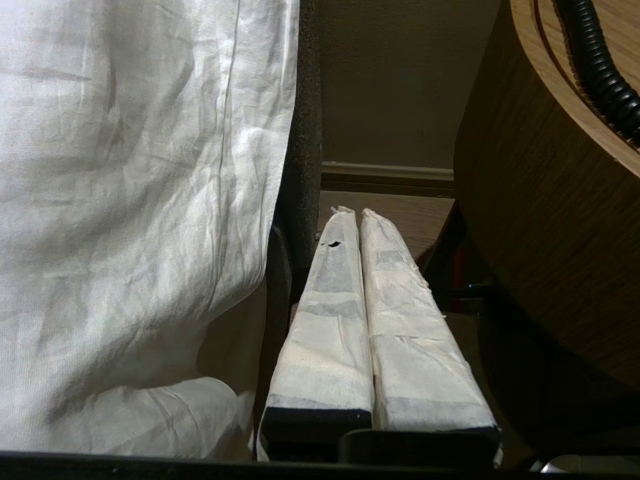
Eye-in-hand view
<question>Looking at this photo, what's the depth of the white bedsheet at (75, 201)?
[A] 16 centimeters [B] 7 centimeters [C] 10 centimeters [D] 4 centimeters</question>
<answer>A</answer>
<question>How far does the white bedsheet at (75, 201) sit from the round wooden table at (589, 266)?
[A] 19 centimeters [B] 26 centimeters</question>
<answer>B</answer>
<question>please estimate depth for pixel (291, 41)
[A] 23 centimeters [B] 48 centimeters [C] 69 centimeters [D] 33 centimeters</question>
<answer>A</answer>
<question>How far from the camera would you say pixel (121, 329) is?
[A] 35 centimeters [B] 16 centimeters [C] 169 centimeters [D] 77 centimeters</question>
<answer>B</answer>
<question>Looking at this photo, what's the depth of the round wooden table at (589, 266)?
[A] 15 centimeters [B] 25 centimeters</question>
<answer>B</answer>
<question>Judging from the image, how far is pixel (455, 172) from pixel (104, 397)?
[A] 13 centimeters [B] 21 centimeters [C] 8 centimeters [D] 34 centimeters</question>
<answer>D</answer>
